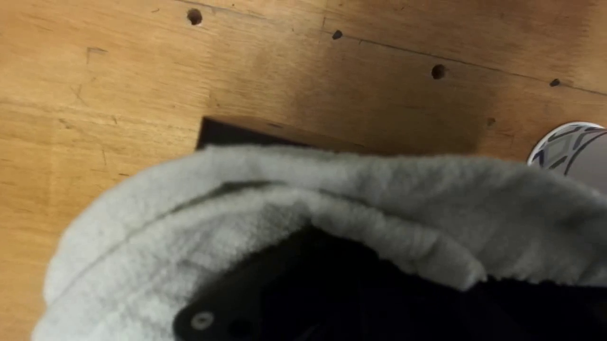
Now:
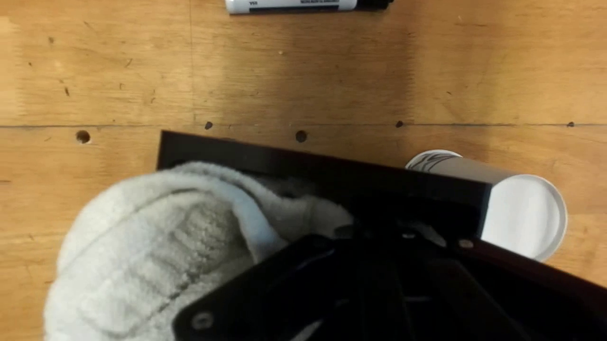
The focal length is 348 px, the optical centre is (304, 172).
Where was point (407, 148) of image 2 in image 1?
[556, 113]
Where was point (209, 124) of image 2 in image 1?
[339, 33]
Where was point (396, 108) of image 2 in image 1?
[557, 63]
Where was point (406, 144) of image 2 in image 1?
[556, 108]
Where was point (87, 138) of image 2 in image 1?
[198, 20]
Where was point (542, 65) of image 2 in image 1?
out of view
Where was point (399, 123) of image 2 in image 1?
[555, 81]
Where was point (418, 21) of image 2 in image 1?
out of view
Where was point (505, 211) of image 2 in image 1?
out of view
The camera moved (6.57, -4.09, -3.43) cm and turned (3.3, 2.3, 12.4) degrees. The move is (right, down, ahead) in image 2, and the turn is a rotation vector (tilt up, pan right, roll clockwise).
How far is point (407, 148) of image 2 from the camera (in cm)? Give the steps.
Match in image 1: (556, 113)
Lens distortion: small
Corrected for the turn = (556, 113) rotated by (-3.3, -2.3, -12.4) degrees = (517, 86)
Disparity in x = 517 - 407 = 110 px
Pixels from centre = 517 - 304 = 213 px
Depth = (focal length * move right - pixels from centre * move ahead) / disparity = (348 * 6.57 - 213 * (-3.43)) / 110 = (2286.36 - (-730.59)) / 110 = 3016.95 / 110 = 27.4 cm
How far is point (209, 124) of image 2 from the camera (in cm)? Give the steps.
Match in image 1: (339, 33)
Lens distortion: small
Corrected for the turn = (339, 33) rotated by (-3.3, -2.3, -12.4) degrees = (297, 53)
Disparity in x = 297 - 209 = 88 px
Pixels from centre = 297 - 304 = -7 px
Depth = (focal length * move right - pixels from centre * move ahead) / disparity = (348 * 6.57 - (-7) * (-3.43)) / 88 = (2286.36 - 24.01) / 88 = 2262.35 / 88 = 25.7 cm
